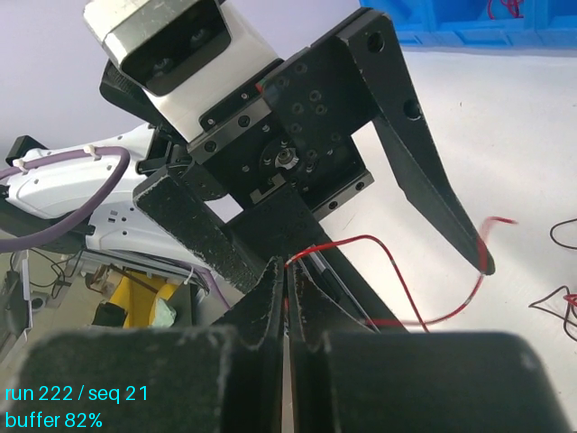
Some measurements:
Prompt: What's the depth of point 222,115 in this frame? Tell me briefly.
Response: Maybe 6.5 in.

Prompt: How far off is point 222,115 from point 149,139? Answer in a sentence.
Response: They're about 6.6 in apart.

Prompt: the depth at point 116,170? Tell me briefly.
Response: Close to 11.6 in.

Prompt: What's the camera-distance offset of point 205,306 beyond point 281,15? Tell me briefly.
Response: About 6.8 in.

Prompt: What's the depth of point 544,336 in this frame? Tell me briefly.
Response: Estimated at 12.5 in.

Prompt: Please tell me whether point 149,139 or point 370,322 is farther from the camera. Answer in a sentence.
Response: That would be point 370,322.

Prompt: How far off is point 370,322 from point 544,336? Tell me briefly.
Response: Best guess: 7.9 in.

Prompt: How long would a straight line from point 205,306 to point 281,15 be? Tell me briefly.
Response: 26.0 in or so.

